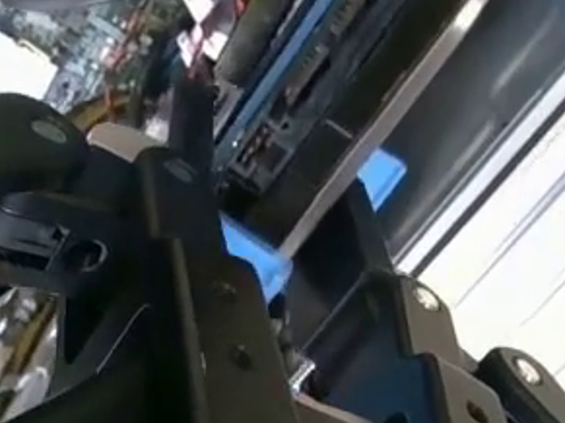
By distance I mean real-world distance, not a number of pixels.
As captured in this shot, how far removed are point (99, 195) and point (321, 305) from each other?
4.5cm

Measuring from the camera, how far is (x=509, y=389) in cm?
11.5

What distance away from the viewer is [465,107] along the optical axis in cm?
26.0

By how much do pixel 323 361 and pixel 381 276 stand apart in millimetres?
17

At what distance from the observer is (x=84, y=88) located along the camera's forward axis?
36.3cm

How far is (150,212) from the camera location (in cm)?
10.6

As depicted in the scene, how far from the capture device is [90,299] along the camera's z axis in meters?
0.107

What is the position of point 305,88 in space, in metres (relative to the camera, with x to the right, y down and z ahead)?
(0.004, -0.022, 0.135)

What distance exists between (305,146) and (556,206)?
30.7 cm

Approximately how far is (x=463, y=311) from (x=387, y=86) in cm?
32.8

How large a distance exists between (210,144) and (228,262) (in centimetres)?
4.3

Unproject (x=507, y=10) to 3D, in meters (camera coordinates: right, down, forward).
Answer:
(0.079, -0.071, 0.272)

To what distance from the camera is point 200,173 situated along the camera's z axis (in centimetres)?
12.1

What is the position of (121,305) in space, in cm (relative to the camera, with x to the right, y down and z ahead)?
(-2.1, 1.2, 10.1)

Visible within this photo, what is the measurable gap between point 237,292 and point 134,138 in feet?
0.141

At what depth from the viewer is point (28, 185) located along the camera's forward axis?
100 millimetres

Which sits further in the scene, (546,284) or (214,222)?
(546,284)

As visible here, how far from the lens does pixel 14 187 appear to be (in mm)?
99

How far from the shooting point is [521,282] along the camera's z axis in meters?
0.431

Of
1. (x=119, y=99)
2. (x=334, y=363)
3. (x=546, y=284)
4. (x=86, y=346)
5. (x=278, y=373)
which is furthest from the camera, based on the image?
(x=546, y=284)

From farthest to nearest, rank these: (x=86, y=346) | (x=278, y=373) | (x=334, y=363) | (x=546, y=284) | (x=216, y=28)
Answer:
1. (x=546, y=284)
2. (x=216, y=28)
3. (x=334, y=363)
4. (x=86, y=346)
5. (x=278, y=373)

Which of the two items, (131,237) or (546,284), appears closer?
(131,237)

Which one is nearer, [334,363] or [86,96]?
[334,363]
